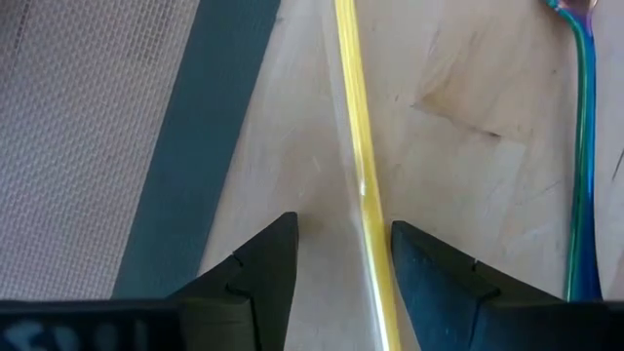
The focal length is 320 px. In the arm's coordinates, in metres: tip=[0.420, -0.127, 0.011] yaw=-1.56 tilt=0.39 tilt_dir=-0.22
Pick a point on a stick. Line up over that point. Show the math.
Stick: pixel (360, 155)
Spot straight below the gripper: (343, 233)
Gap right in the image ~ 0.004 m
Gap up in the image ~ 0.027 m
Image right, in the arm's axes = (cos(yaw), sin(yaw)) = (cos(-1.56), sin(-1.56)) = (0.011, -1.000)
Image up, in the arm's axes = (-sin(yaw), cos(yaw)) = (1.000, 0.011)
Move = gap right * image right + gap up * image up = 0.004 * (0.011, -1.000) + 0.027 * (1.000, 0.011) = (0.027, -0.004) m
New position = tip + move = (0.420, -0.127) + (0.027, -0.004) = (0.447, -0.131) m
Length of the move = sqrt(0.027**2 + (-0.004)**2) = 0.027 m
Lined up before the move (within 0.02 m)? 0.027 >= 0.02, so no
